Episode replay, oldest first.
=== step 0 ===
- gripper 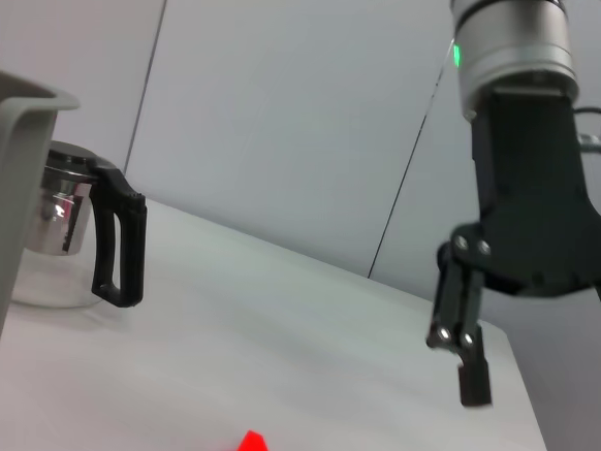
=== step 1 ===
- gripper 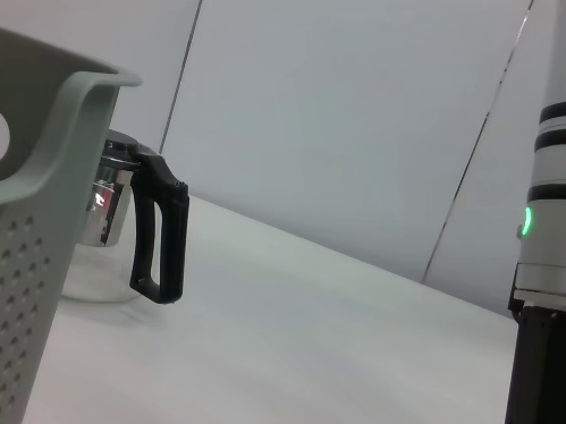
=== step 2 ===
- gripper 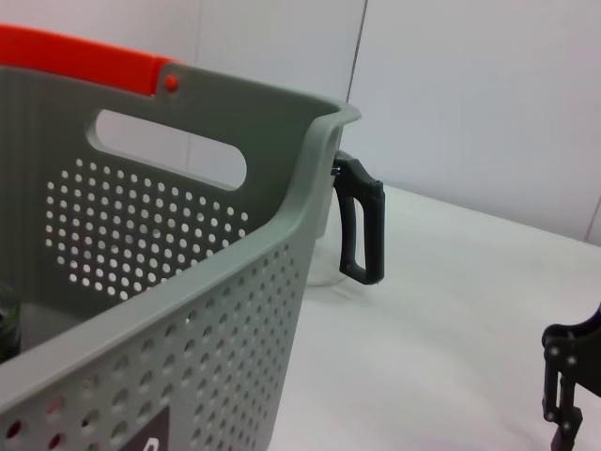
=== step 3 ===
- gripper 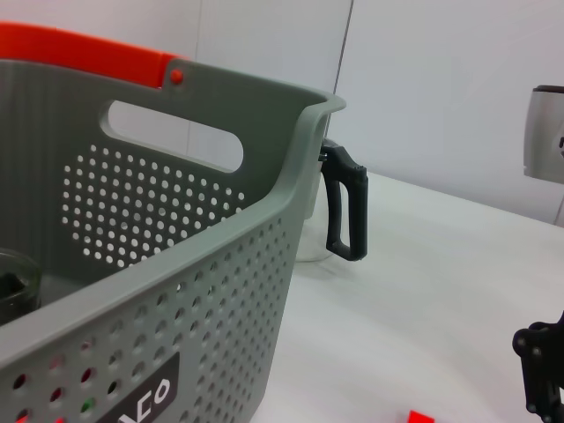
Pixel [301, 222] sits 0.289 m from the camera.
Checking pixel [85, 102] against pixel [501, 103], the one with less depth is pixel [85, 102].
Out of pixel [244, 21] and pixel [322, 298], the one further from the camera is pixel [244, 21].
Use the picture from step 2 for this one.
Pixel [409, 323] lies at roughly 0.487 m from the camera.
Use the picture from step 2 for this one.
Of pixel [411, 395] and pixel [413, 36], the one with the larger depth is pixel [413, 36].
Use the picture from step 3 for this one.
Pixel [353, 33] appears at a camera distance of 0.856 m.
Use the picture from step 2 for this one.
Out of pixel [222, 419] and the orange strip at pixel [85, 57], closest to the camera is pixel [222, 419].
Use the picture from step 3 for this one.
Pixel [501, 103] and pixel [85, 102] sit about 0.636 m from each other.
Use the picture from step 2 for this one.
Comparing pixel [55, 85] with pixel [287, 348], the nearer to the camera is pixel [287, 348].
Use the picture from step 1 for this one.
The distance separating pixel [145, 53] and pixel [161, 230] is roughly 0.421 m.
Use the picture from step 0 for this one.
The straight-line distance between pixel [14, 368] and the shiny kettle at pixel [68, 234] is 0.127 m.
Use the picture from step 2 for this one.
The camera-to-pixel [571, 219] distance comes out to 0.810 m.
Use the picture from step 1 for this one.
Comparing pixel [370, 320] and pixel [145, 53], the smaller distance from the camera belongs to pixel [370, 320].
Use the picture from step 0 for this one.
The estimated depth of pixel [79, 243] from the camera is 0.519 m.
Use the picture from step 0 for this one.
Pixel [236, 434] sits 0.416 m from the camera.
